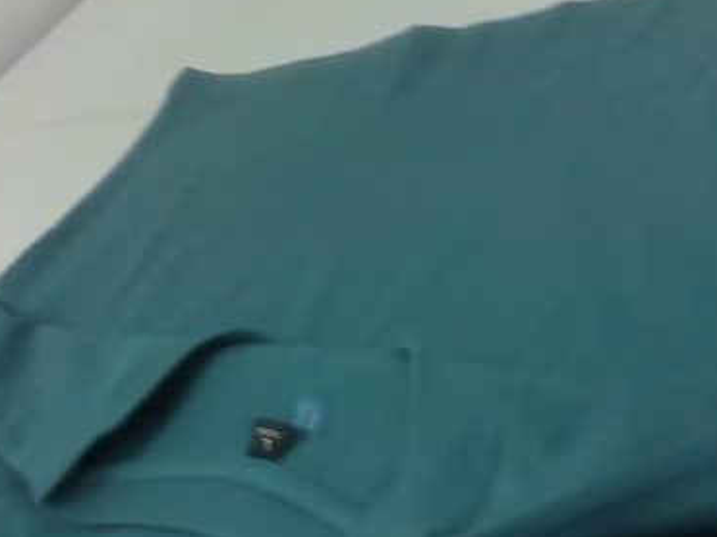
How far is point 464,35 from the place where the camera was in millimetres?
582

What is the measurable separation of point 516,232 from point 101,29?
58.5 cm

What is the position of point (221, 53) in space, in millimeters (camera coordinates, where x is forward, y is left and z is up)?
(754, 87, 137)

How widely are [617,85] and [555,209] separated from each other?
0.077 metres

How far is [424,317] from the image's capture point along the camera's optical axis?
16.57 inches

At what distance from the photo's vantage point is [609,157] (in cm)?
44.8

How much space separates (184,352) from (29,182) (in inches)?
13.44

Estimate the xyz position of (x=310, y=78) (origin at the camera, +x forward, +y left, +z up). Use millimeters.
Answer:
(626, 26, 101)

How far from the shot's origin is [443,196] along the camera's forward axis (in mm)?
479

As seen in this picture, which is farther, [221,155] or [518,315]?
[221,155]

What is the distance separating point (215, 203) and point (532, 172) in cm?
17.0

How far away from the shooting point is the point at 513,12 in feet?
1.923

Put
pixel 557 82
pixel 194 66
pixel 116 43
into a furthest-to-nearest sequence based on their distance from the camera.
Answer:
1. pixel 116 43
2. pixel 194 66
3. pixel 557 82

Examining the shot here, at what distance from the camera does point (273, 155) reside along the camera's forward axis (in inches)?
22.68

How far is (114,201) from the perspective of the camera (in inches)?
24.32

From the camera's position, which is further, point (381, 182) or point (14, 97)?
point (14, 97)

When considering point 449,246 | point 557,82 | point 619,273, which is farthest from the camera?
point 557,82

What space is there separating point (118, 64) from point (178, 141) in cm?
21.8

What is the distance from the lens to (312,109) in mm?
596

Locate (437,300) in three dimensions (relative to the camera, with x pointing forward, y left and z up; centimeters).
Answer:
(42.6, -2.9, -1.2)

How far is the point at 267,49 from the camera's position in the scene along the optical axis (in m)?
0.715

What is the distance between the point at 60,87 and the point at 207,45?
149mm

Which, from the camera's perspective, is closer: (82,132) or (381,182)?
(381,182)
